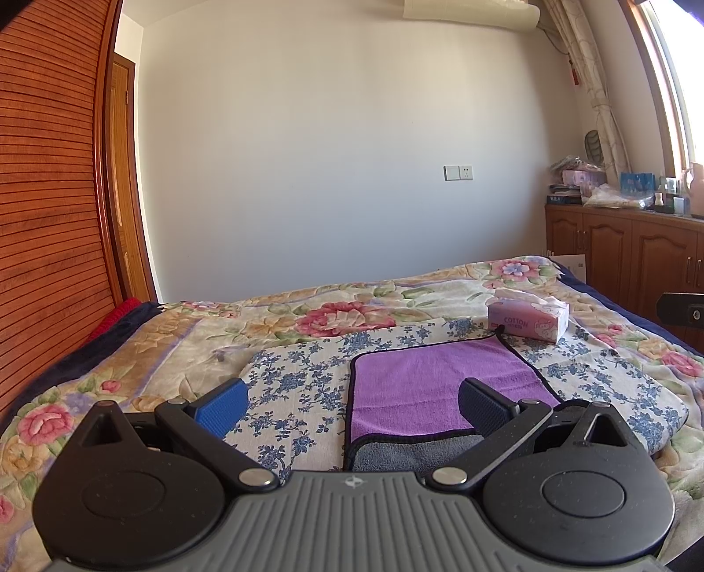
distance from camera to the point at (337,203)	1.8m
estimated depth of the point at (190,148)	1.7m
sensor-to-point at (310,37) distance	1.5m
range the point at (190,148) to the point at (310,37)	1.0m
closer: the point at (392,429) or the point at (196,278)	the point at (392,429)
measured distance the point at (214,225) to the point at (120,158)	0.8m
